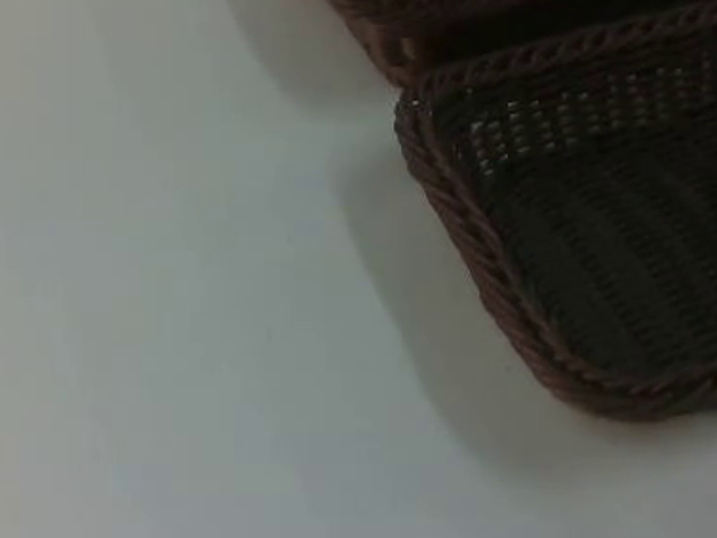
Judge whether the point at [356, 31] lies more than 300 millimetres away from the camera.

Yes

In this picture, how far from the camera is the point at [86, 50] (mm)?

621

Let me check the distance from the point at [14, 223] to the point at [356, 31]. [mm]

191

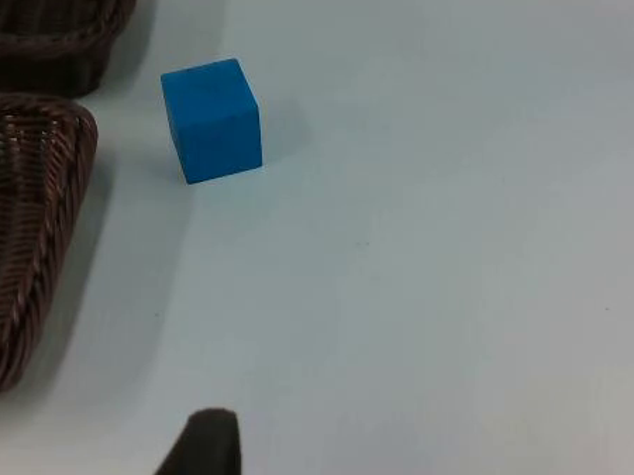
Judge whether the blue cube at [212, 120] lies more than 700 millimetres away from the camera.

No

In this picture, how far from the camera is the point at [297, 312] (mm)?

461

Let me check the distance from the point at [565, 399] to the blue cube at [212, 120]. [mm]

240

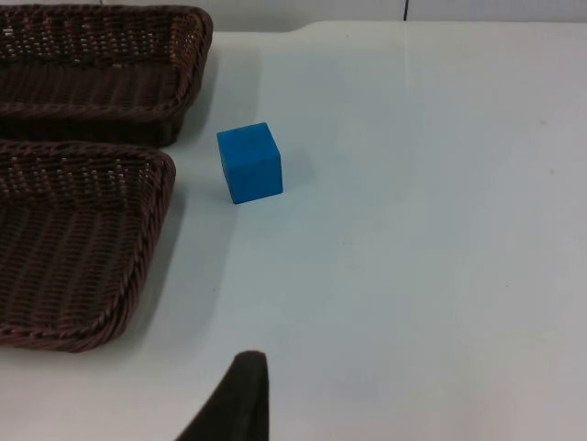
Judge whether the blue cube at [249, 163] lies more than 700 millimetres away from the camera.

No

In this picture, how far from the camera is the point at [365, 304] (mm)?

449

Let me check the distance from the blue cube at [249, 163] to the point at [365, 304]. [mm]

159

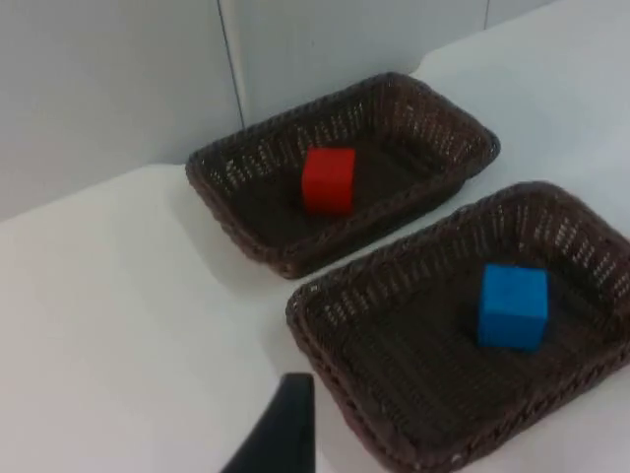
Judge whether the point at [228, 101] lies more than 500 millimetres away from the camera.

Yes

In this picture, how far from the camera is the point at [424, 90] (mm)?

687

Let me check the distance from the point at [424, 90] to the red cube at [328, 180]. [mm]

183

